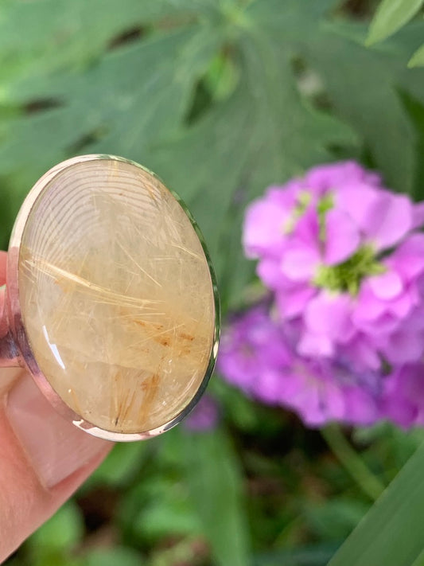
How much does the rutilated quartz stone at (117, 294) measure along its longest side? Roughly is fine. Approximately 3 cm.
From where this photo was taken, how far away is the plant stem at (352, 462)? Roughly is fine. Looks like 20 cm.
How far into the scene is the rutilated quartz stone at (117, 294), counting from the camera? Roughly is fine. Estimated at 11 cm.
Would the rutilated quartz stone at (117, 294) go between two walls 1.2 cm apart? no
